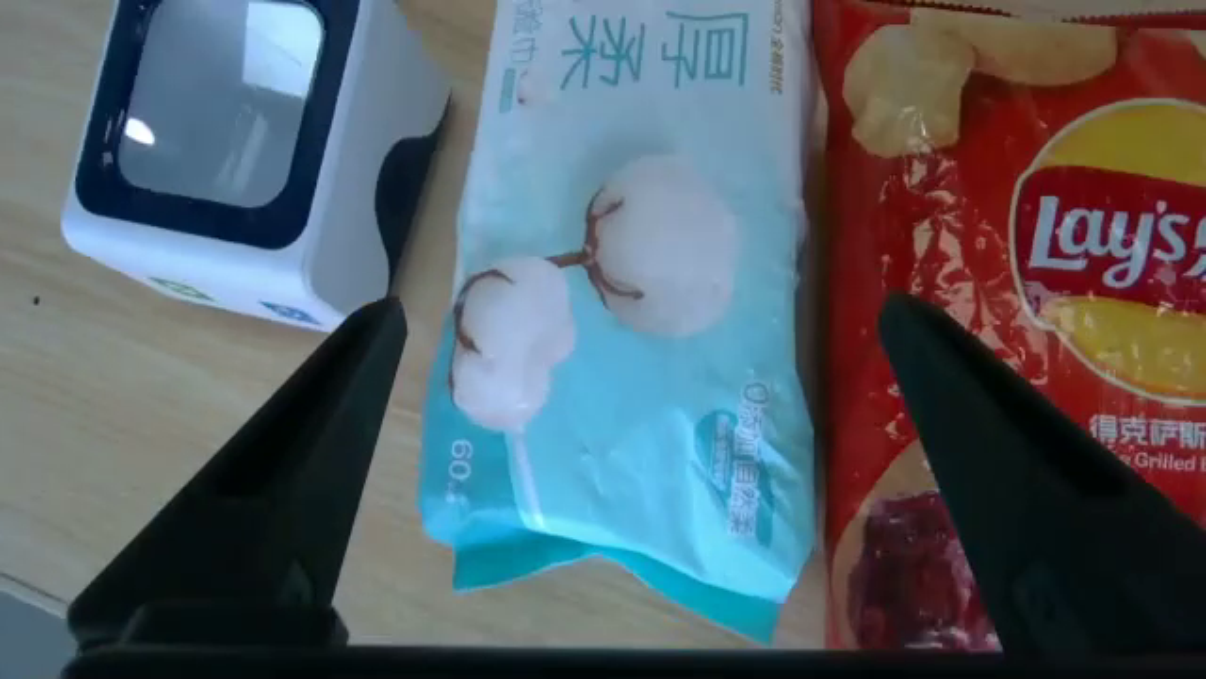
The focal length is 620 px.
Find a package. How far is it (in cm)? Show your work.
Position in the image: (617, 425)
Opposite edges: (449, 319), (794, 319)
Size in pixels = 794 - 449 = 345 px
True size ≈ 9.8 cm
Distance from the camera = focal length * true size / size in pixels = 620 * 9.8 / 345 = 17.6 cm
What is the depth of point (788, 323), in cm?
17.1
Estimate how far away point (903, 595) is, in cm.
16.1
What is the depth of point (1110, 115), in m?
0.182
